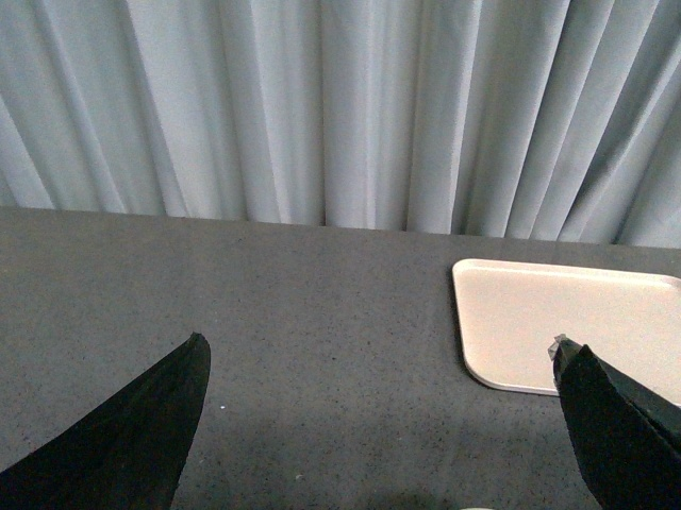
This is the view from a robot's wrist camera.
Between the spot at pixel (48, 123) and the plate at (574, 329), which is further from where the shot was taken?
It would be the spot at pixel (48, 123).
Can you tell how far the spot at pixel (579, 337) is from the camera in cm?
Close to 46.7 centimeters.
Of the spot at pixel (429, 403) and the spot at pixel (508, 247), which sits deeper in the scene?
That's the spot at pixel (508, 247).
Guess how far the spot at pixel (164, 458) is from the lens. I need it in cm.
It's roughly 8.0 centimeters from the lens.
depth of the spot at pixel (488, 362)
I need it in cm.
Approximately 42.8 centimeters.
